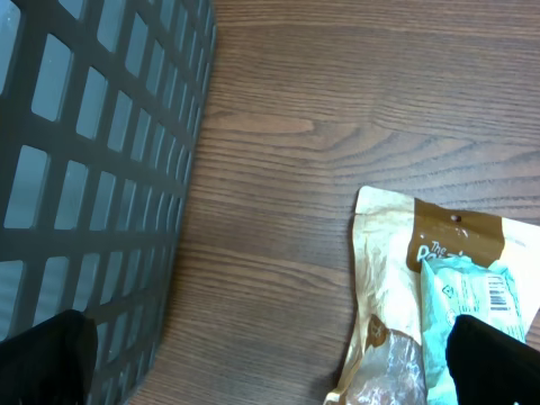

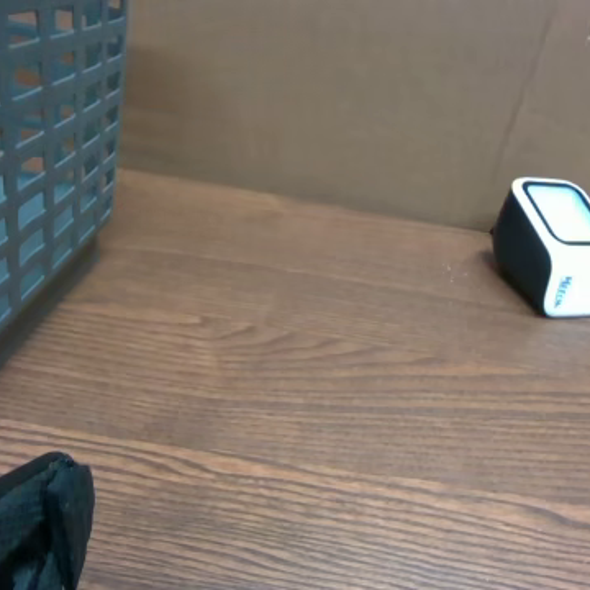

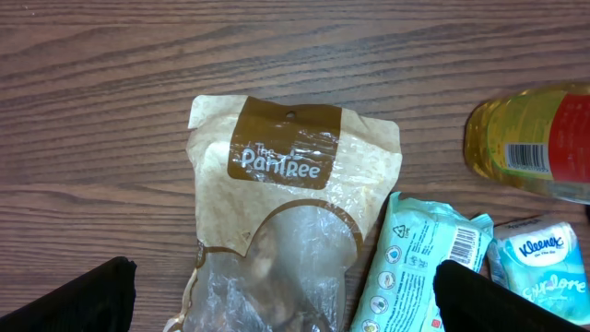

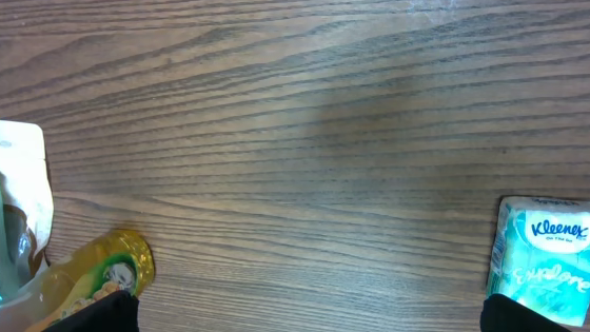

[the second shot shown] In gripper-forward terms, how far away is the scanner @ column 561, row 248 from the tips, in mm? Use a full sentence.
In the gripper's forward direction, the gap from the tips to the scanner @ column 561, row 248 measures 363 mm.

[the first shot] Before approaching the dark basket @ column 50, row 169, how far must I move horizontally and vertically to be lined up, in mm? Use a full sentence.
To aim the arm at the dark basket @ column 50, row 169, jog it 70 mm left and 30 mm up.

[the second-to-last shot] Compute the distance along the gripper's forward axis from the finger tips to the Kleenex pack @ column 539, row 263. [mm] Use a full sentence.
Projected onto the approach axis, the distance from the fingertips to the Kleenex pack @ column 539, row 263 comes to 87 mm.

